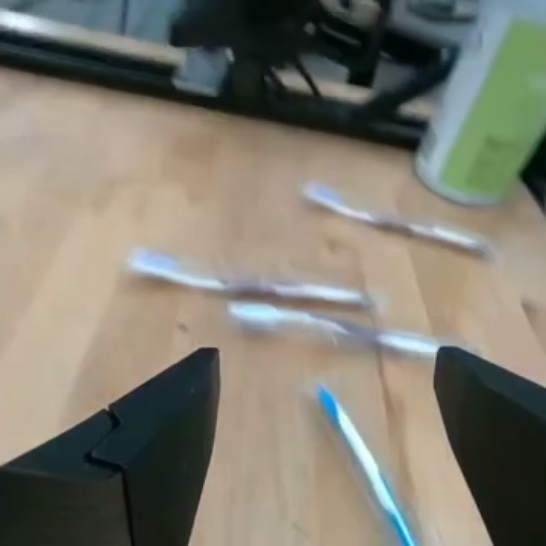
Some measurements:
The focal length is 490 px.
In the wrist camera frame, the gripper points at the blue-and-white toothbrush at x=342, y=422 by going down.
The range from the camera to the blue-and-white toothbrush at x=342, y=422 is 29 cm.
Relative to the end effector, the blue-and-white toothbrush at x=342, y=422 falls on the right.
